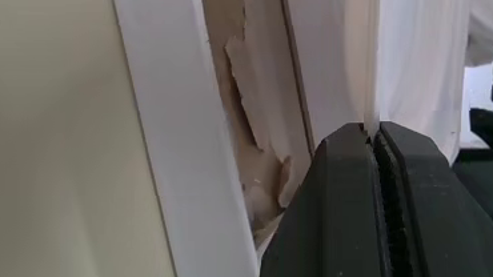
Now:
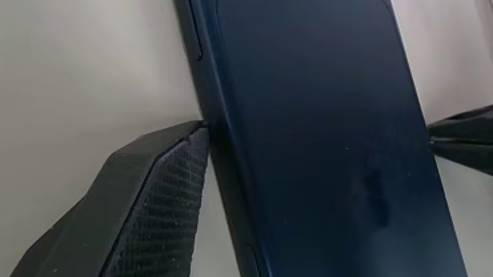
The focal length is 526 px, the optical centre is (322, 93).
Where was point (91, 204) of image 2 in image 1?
on the gripper
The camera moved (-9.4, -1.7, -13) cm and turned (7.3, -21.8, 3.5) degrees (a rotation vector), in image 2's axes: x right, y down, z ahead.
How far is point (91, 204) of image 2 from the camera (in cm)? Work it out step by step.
Match in image 1: it moves with the camera, so can't triangulate
Depth by eye: about 6.8 cm
